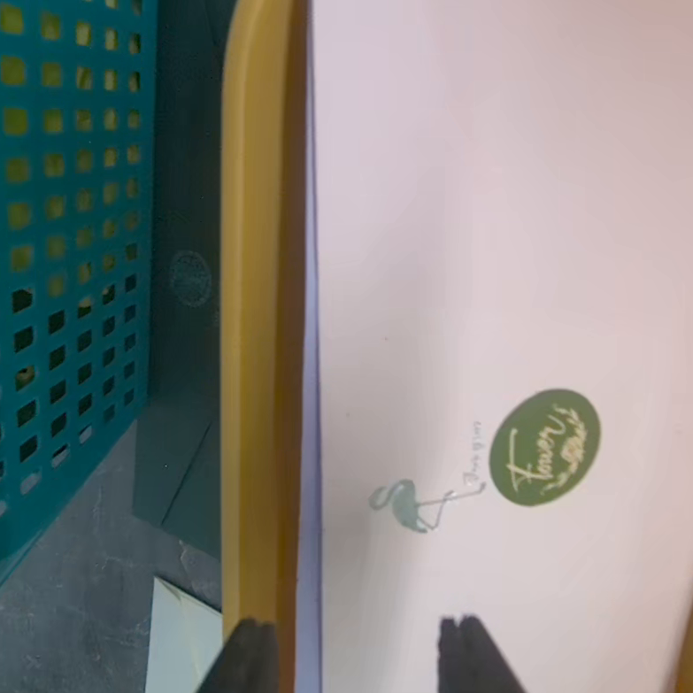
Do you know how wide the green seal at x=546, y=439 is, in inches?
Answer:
1.2 in
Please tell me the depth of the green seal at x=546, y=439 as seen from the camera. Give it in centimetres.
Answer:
14.6 cm
